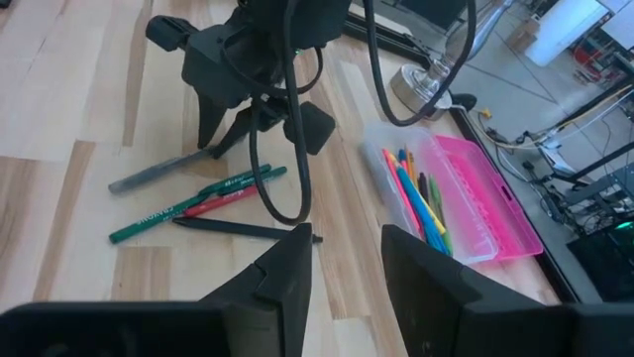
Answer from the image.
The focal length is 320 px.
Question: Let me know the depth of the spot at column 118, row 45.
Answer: Approximately 36.7 centimetres.

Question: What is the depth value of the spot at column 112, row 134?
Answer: It's 29.9 centimetres away.

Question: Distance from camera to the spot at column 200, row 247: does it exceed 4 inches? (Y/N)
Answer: Y.

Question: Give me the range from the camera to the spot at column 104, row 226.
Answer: The spot at column 104, row 226 sits about 25.1 centimetres away.

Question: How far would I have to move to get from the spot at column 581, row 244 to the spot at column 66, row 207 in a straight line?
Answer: I get 312.1 centimetres.

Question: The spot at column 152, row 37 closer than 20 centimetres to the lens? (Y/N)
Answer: N.

